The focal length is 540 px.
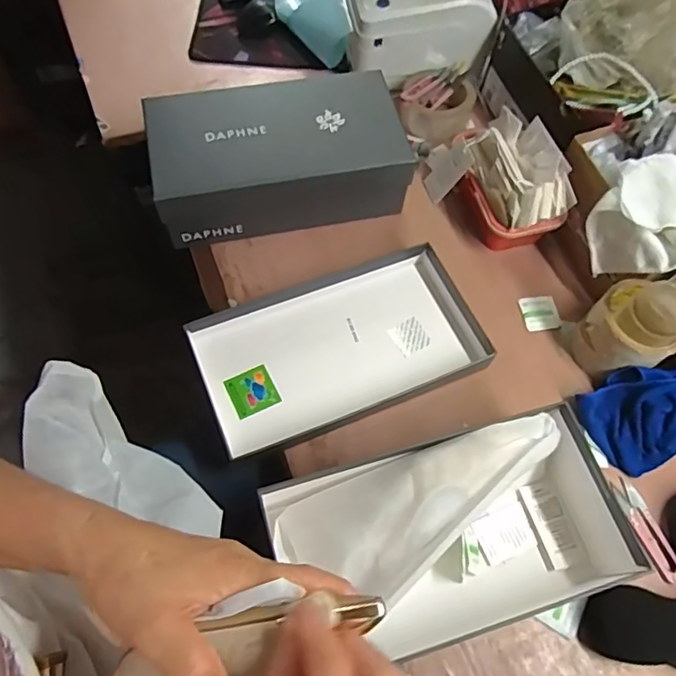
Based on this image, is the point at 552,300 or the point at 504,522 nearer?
the point at 504,522

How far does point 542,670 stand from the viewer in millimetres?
482

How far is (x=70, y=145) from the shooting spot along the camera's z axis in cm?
150.7

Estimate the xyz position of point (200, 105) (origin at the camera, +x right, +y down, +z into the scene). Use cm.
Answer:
(-16.1, -27.2, 64.3)

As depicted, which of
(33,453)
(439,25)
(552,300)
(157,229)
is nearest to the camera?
(33,453)

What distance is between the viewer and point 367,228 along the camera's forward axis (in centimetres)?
71.7

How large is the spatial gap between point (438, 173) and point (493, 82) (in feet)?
0.627

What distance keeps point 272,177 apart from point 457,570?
1.492ft

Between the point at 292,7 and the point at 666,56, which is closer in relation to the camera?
the point at 666,56

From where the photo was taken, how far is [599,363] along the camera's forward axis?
588 mm

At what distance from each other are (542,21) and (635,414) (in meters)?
0.521

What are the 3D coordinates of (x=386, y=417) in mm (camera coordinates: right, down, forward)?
(52, 87, 588)

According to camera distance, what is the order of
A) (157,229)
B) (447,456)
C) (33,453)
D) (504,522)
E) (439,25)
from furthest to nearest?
(157,229)
(439,25)
(504,522)
(447,456)
(33,453)

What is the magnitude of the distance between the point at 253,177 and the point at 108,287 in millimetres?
911

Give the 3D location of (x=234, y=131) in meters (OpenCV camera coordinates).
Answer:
(-0.120, -0.239, 0.635)

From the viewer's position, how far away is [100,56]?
813 millimetres

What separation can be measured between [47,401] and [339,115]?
45.8 cm

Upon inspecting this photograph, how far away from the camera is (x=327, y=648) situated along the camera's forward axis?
0.789 ft

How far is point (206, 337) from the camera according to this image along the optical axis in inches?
24.07

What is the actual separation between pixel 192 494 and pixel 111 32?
74.0cm

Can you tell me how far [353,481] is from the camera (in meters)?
0.491

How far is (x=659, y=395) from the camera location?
551 mm

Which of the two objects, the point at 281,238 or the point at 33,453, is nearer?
the point at 33,453
